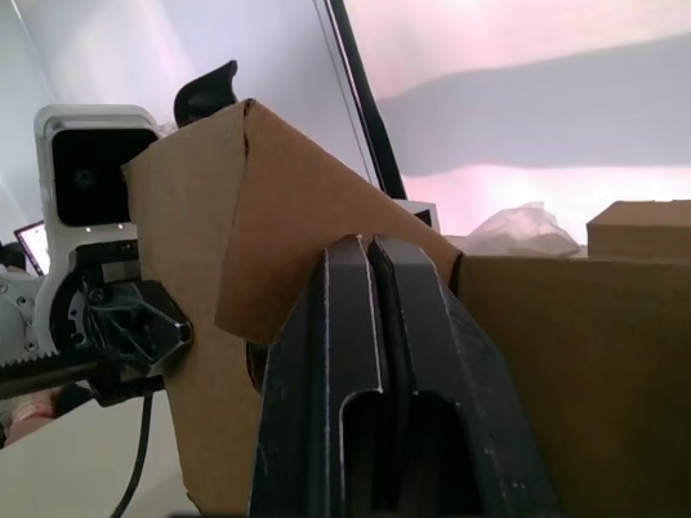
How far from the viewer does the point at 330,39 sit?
0.999m

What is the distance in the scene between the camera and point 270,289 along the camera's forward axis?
0.319ft

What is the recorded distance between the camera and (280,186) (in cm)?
9.5

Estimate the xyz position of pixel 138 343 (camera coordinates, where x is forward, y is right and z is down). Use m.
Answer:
(0.160, -0.066, 0.027)

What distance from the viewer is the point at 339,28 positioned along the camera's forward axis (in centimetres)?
95.9

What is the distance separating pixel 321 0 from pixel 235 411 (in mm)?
1016

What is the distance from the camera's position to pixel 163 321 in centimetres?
14.2

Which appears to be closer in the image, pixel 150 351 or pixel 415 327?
pixel 415 327

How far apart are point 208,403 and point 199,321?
22 mm

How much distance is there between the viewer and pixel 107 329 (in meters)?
0.175

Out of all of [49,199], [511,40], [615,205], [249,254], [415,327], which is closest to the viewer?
[415,327]

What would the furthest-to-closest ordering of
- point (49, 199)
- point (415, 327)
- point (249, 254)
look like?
point (49, 199) → point (249, 254) → point (415, 327)

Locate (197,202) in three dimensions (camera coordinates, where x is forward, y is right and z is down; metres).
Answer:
(0.115, -0.034, -0.013)

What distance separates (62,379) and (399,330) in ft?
0.515

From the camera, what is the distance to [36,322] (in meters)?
0.192

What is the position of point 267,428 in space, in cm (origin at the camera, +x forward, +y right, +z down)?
(6.5, -1.0, 2.2)

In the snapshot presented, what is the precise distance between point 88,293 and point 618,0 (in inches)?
31.25

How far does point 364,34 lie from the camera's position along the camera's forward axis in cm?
94.5

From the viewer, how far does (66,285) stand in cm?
19.3

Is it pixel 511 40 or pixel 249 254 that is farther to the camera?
pixel 511 40

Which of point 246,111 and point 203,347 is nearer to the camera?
point 246,111

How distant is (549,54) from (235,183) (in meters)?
0.831

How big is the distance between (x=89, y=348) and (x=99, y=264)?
0.032 m
